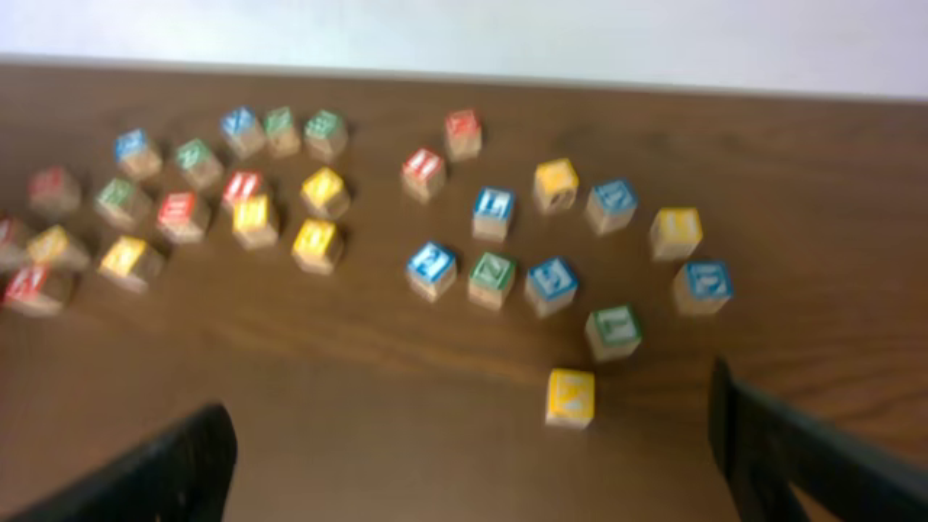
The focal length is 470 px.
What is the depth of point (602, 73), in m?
0.521
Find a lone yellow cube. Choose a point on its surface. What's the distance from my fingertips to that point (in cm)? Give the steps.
Where the fingertips would meet: pixel (458, 431), depth ≈ 9.5 cm
Lone yellow cube: pixel (570, 398), depth ≈ 32.5 cm
Ahead = object depth - fingertip depth = 32.5 - 9.5 = 23.0 cm
Right of the fingertips ≈ 7.7 cm
Down from the fingertips ≈ 6.2 cm
Distance = sqrt(ahead^2 + right^2 + down^2) = sqrt(23.0^2 + 7.7^2 + 6.2^2) = 25.0 cm
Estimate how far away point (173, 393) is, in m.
0.377
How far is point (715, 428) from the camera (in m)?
0.093
